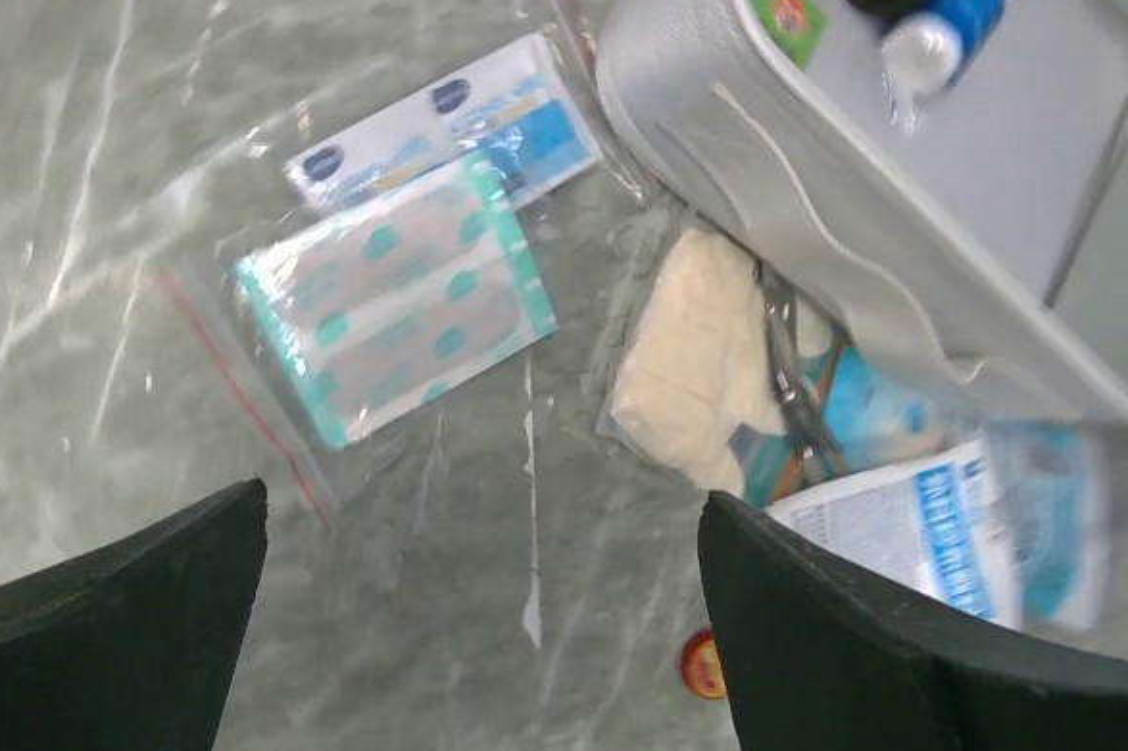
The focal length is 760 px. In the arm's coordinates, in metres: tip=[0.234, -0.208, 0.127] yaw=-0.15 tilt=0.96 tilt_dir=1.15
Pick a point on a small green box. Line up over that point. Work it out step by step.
Small green box: at (788, 14)
Going straight down, the gripper lands at: (378, 473)
Offset right in the picture ≈ 0.144 m
Offset up in the picture ≈ 0.170 m
Picture right, in the arm's axes = (cos(yaw), sin(yaw)) = (cos(-0.15), sin(-0.15)) = (0.989, -0.149)
Picture up, in the arm's axes = (-sin(yaw), cos(yaw)) = (0.149, 0.989)
Move = offset right · picture right + offset up · picture up = 0.144 · (0.989, -0.149) + 0.170 · (0.149, 0.989) = (0.168, 0.147) m
Goal = tip + move = (0.234, -0.208) + (0.168, 0.147) = (0.402, -0.061) m
Length of the move = √(0.168² + 0.147²) = 0.223 m
Lined up before the move (within 0.02 m)? 0.223 ≥ 0.02, so no
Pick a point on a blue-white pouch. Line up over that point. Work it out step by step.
Blue-white pouch: at (408, 292)
Going straight down, the gripper lands at: (378, 473)
Offset right in the picture ≈ 0.005 m
Offset up in the picture ≈ 0.058 m
Picture right, in the arm's axes = (cos(yaw), sin(yaw)) = (cos(-0.15), sin(-0.15)) = (0.989, -0.149)
Picture up, in the arm's axes = (-sin(yaw), cos(yaw)) = (0.149, 0.989)
Move = offset right · picture right + offset up · picture up = 0.005 · (0.989, -0.149) + 0.058 · (0.149, 0.989) = (0.014, 0.057) m
Goal = tip + move = (0.234, -0.208) + (0.014, 0.057) = (0.248, -0.151) m
Length of the move = √(0.014² + 0.057²) = 0.059 m
Lined up before the move (within 0.02 m)? 0.059 ≥ 0.02, so no
